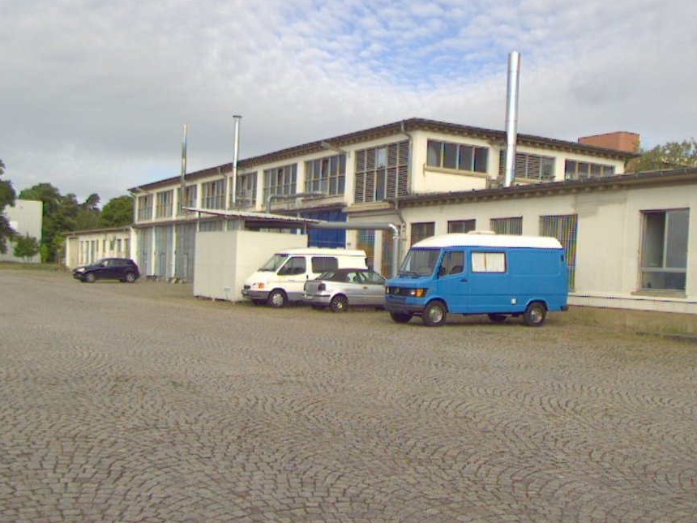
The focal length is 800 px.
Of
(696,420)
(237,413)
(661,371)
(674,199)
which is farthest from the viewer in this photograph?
(674,199)

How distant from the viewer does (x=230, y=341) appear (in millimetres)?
13229

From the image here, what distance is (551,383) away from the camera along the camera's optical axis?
10756 millimetres

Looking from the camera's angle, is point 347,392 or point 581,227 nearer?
point 347,392

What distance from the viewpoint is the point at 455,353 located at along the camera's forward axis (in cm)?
1346

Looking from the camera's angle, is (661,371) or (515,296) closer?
(661,371)

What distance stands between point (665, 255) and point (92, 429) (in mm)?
20970

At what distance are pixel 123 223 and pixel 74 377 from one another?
6131 cm

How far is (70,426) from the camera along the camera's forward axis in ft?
22.6

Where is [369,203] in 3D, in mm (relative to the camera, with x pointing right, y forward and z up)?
(910, 35731, 2486)

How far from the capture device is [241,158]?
47769 millimetres

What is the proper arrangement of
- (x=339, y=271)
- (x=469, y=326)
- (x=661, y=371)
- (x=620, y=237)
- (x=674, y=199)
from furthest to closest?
(x=339, y=271) → (x=620, y=237) → (x=674, y=199) → (x=469, y=326) → (x=661, y=371)

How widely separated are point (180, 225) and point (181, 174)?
357 centimetres

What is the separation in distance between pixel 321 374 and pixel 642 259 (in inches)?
593

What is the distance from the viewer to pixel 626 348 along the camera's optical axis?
15591 millimetres

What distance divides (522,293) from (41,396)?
1630cm

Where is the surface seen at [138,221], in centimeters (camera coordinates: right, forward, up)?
(-1751, 6617, 319)

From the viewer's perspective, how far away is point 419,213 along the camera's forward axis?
3197 centimetres

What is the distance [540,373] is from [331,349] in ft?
11.1

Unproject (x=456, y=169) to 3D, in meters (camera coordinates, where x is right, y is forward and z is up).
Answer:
(4.56, 34.35, 3.77)

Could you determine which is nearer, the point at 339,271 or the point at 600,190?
the point at 600,190

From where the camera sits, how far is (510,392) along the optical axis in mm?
9819

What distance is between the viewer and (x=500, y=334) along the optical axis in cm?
1700
